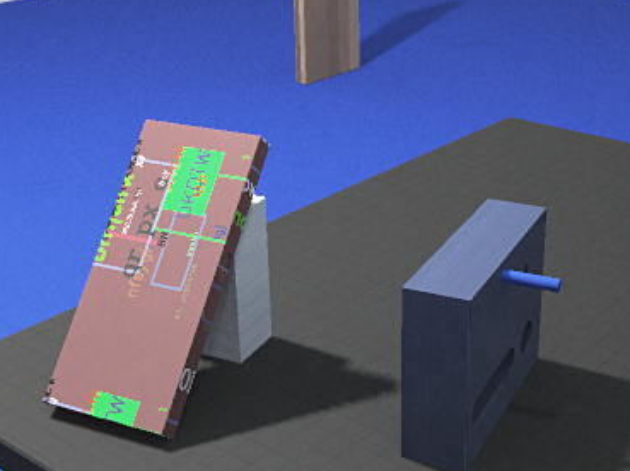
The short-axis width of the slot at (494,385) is 2 cm.
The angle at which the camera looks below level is 23°.
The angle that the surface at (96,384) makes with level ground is 48°.
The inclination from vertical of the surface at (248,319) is 0°.
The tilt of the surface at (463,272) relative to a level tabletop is 0°.
